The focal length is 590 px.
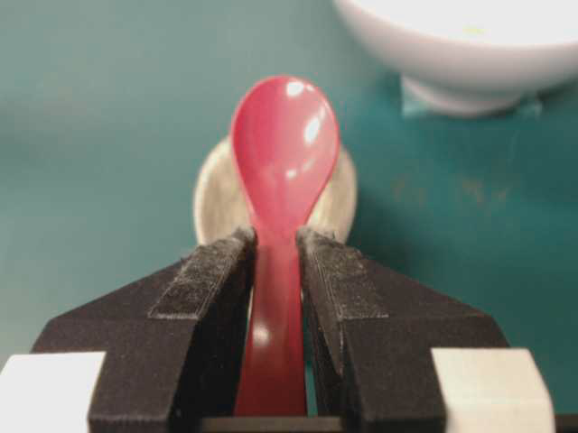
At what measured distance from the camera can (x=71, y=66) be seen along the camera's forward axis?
1.075 ft

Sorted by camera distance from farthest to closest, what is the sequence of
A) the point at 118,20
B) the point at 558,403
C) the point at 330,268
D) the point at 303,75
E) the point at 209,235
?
the point at 118,20
the point at 303,75
the point at 209,235
the point at 558,403
the point at 330,268

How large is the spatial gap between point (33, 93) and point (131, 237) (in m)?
0.12

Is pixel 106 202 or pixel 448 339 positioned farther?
pixel 106 202

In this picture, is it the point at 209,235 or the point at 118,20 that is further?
the point at 118,20

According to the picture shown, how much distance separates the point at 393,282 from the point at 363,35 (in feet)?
0.54

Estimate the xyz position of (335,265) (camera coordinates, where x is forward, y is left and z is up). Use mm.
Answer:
(119, -10, -8)

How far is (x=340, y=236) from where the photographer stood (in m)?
0.21

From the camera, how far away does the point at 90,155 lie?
281mm

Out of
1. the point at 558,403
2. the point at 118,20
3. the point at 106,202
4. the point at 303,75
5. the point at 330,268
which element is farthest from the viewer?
the point at 118,20

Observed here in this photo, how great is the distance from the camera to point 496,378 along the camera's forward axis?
0.248ft

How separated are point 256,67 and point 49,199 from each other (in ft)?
0.42

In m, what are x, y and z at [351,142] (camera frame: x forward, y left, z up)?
(0.275, -0.031, 0.039)

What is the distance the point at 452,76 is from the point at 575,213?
0.08m

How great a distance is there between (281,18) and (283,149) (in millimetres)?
182

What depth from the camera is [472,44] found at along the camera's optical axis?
20.8 centimetres

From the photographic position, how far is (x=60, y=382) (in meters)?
0.08

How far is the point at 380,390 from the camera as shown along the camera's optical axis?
0.250 ft

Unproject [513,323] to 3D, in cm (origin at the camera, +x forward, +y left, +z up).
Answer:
(21.2, -8.2, -3.6)

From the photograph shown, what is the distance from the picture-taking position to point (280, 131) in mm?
194

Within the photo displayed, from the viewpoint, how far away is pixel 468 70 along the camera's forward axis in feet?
0.73

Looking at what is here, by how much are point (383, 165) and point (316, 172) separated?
9.1 centimetres

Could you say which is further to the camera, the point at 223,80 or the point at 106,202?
the point at 223,80
